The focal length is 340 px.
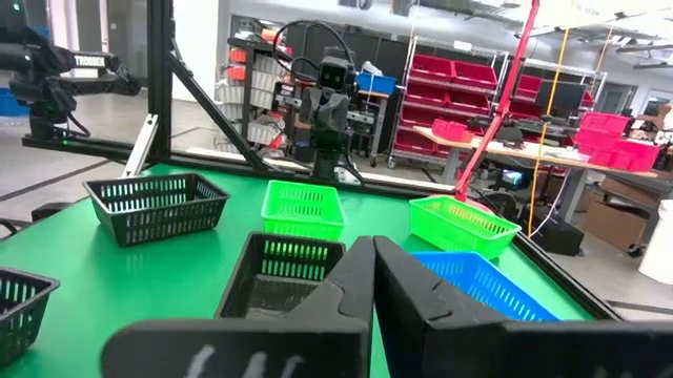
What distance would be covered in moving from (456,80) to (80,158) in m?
4.35

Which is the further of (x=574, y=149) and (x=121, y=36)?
(x=121, y=36)

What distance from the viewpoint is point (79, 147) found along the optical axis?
726 millimetres

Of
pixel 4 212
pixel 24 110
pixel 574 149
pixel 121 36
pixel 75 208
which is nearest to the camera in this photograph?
pixel 75 208

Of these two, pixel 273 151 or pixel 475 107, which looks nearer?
pixel 273 151

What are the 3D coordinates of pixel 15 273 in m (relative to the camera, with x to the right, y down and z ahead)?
(-0.255, 0.065, 0.267)

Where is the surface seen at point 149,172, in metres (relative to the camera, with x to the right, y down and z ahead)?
(-0.369, -0.037, 0.666)

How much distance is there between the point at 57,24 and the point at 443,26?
4623 millimetres

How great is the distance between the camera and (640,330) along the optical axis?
0.03 metres

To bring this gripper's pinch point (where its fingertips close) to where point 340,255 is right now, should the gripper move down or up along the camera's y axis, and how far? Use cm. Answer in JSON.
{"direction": "down", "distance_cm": 5.7}

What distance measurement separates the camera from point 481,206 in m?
0.70

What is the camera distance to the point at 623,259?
2931 millimetres

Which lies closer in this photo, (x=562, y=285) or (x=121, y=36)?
(x=562, y=285)

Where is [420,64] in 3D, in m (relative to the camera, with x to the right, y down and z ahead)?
(1.103, -1.703, 4.542)

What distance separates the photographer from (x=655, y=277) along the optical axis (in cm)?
268.1

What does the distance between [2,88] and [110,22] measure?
153.5 centimetres

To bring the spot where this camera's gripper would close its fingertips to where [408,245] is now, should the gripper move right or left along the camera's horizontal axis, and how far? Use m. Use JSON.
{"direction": "right", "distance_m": 0.104}

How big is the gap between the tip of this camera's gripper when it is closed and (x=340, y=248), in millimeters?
300

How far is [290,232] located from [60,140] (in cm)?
62.3

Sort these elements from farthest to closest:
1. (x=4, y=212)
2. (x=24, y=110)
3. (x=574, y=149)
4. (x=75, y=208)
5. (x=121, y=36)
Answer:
(x=121, y=36)
(x=24, y=110)
(x=574, y=149)
(x=4, y=212)
(x=75, y=208)

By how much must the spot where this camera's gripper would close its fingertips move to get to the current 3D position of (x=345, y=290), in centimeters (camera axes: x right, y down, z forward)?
(-0.9, 0.1, -4.1)

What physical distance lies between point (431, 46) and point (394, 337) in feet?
16.78

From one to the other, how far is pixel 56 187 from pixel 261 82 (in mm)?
1680

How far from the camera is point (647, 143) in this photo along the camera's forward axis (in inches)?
105.42

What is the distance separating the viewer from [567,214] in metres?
3.16

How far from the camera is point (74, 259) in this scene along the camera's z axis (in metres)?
0.37

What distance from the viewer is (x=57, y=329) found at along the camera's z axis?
0.29 meters
